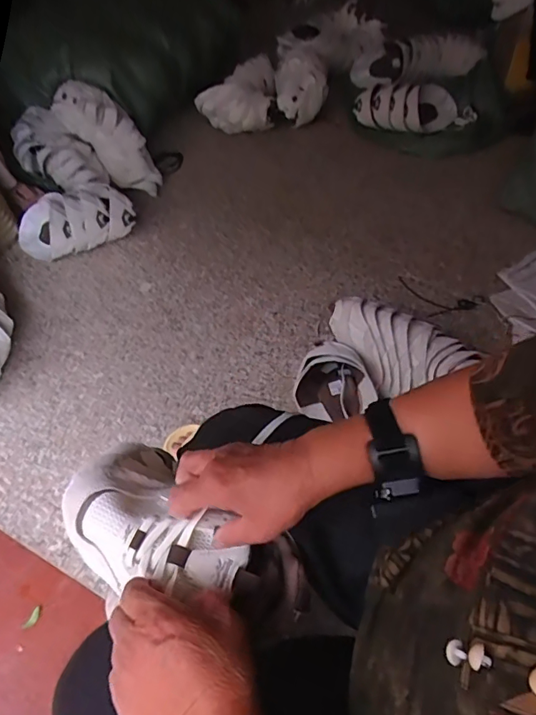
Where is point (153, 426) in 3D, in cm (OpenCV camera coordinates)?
(-23.8, 14.3, 97.8)

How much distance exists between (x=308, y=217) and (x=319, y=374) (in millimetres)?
517

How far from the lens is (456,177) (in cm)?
129.2

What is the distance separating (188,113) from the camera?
1.577 metres

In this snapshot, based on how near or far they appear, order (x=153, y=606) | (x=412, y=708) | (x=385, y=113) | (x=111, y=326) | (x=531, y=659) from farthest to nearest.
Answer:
(x=385, y=113), (x=111, y=326), (x=153, y=606), (x=412, y=708), (x=531, y=659)

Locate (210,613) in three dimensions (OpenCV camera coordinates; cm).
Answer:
(-4.0, 17.9, 32.9)

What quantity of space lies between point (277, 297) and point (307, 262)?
14.0 cm

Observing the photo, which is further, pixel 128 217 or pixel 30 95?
pixel 30 95

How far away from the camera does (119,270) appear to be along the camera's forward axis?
1.268 m

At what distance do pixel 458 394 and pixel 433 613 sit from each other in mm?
148

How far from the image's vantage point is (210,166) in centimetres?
156.9

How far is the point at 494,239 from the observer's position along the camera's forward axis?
1.122 meters

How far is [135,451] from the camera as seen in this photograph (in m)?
0.514

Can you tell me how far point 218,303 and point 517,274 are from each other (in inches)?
27.28

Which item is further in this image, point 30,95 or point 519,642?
point 30,95

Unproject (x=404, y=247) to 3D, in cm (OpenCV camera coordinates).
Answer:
(34.7, -27.9, 119.7)

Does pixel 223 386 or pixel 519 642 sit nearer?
pixel 519 642

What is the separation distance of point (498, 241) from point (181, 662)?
111.7 cm

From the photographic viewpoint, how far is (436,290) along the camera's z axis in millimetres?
1093

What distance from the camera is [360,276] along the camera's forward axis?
3.827 feet

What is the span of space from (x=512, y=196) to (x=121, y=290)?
3.221ft

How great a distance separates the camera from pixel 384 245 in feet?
3.999

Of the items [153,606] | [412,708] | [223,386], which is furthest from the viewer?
[223,386]
